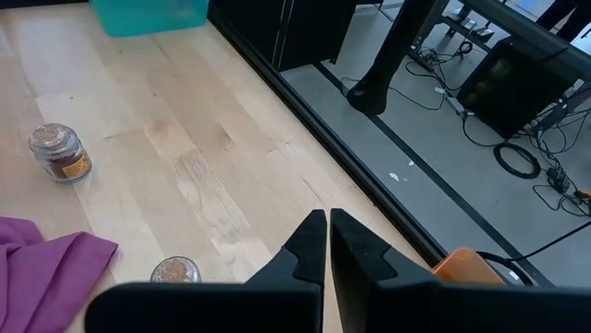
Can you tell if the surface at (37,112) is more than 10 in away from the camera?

Yes.

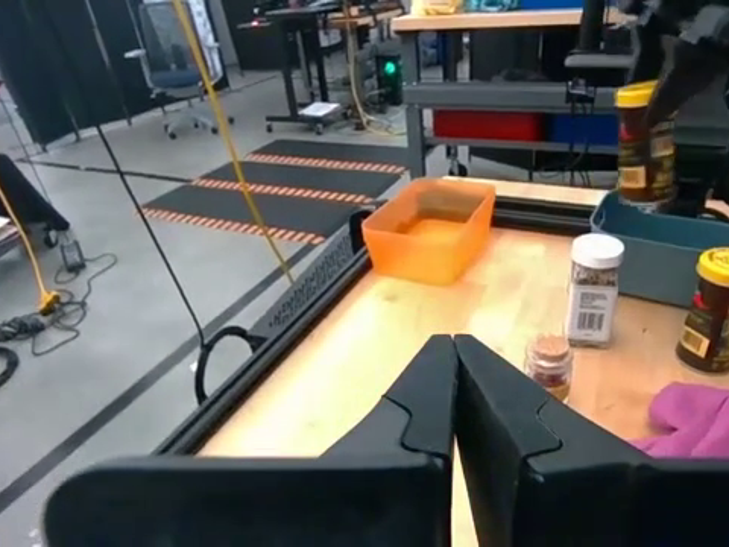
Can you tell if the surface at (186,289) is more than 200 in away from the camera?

No.

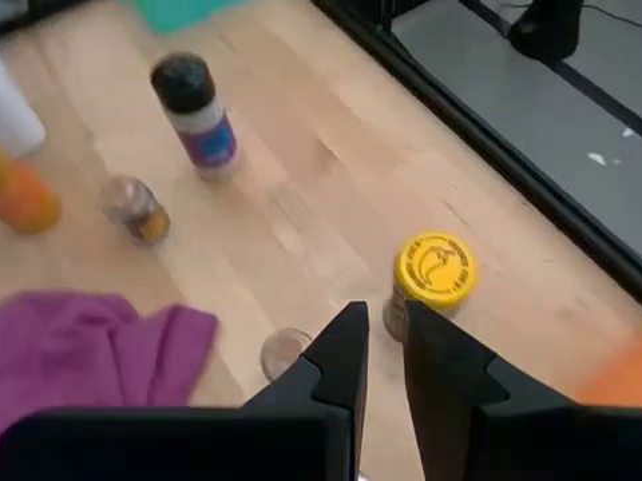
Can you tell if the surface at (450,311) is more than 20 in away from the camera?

No.

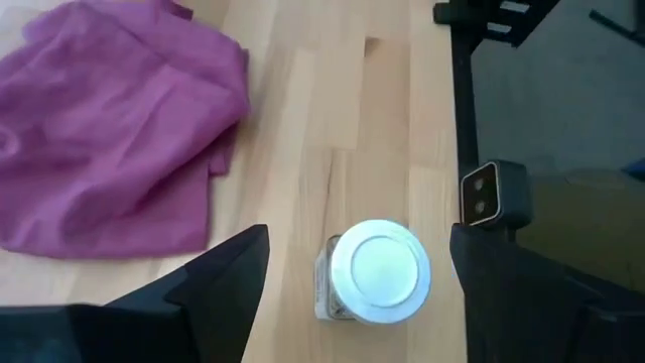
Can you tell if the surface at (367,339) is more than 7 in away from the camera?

Yes.

